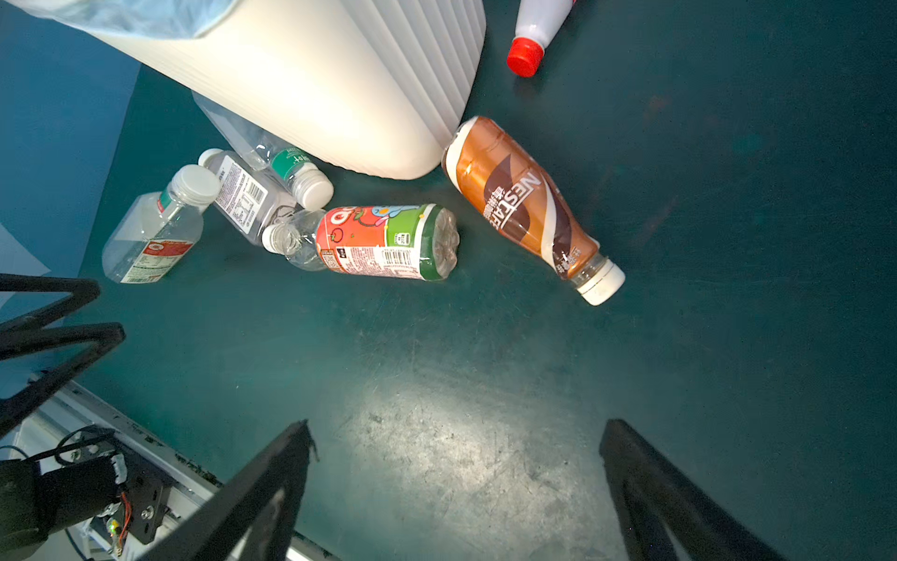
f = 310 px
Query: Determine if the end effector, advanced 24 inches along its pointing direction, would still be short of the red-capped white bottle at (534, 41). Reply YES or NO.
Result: NO.
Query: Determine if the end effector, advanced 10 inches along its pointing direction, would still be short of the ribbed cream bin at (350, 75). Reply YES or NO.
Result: NO.
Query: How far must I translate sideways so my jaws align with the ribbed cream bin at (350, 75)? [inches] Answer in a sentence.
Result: The left/right displacement of the ribbed cream bin at (350, 75) relative to the tool tip is 2 inches to the left.
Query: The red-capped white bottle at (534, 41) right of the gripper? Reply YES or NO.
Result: YES.
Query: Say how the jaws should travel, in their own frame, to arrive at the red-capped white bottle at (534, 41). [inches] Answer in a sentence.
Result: The fingertips will meet the red-capped white bottle at (534, 41) after a gripper-frame move of 3 inches to the right, 5 inches up and 10 inches forward.
